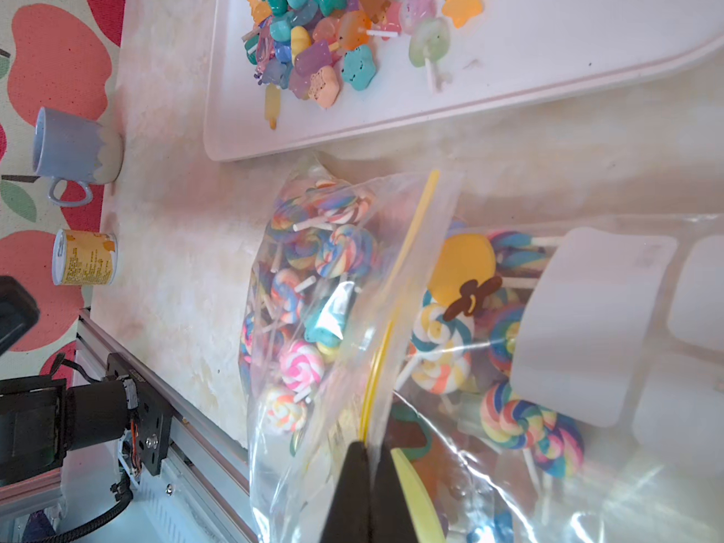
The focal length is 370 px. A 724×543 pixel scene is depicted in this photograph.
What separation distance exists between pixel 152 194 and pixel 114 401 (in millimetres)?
231

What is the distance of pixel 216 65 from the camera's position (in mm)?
359

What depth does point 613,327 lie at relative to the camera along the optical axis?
0.322ft

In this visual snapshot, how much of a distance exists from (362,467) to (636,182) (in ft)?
0.448

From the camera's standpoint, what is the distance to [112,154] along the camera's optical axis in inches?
21.60

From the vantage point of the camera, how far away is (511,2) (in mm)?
169

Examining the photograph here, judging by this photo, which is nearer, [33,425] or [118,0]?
[33,425]

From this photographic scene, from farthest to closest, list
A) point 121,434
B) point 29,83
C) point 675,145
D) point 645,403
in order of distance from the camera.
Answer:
point 29,83, point 121,434, point 675,145, point 645,403

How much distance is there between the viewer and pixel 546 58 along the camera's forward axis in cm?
15.8

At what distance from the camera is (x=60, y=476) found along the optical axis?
66.1 centimetres

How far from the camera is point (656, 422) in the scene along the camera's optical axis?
95 millimetres

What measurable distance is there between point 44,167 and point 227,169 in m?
0.343

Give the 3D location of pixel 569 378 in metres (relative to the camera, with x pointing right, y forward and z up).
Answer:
(0.058, 0.105, -0.028)

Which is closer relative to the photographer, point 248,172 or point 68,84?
point 248,172

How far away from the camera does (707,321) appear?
0.086 m

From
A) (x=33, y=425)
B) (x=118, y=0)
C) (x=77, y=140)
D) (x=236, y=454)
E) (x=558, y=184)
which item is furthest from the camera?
(x=118, y=0)

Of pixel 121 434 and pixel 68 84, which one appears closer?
pixel 121 434

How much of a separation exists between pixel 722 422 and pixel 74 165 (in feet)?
2.200

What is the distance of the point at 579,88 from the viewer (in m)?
0.145

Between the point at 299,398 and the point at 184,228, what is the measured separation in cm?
30.2

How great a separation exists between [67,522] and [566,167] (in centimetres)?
84.0

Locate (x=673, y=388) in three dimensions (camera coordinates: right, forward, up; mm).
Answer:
(76, 92, -26)

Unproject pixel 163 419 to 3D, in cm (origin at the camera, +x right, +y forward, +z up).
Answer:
(-20.5, 39.1, -14.1)
